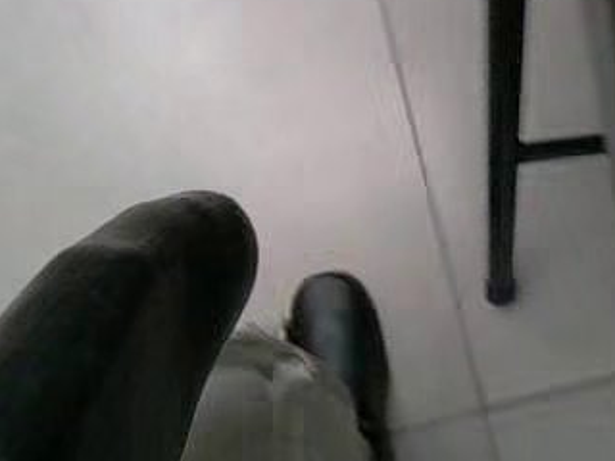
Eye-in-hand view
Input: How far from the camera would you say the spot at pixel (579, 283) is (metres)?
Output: 0.607 metres from the camera.
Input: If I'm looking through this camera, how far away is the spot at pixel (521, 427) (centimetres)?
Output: I'd say 62.3 centimetres.
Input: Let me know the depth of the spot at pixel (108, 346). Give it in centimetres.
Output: Its depth is about 7.0 centimetres.
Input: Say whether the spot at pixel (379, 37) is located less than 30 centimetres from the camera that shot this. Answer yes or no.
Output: No.
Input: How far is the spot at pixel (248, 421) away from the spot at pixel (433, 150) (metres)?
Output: Straight line: 0.397 metres.
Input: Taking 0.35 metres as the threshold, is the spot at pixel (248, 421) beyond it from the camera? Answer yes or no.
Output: No.
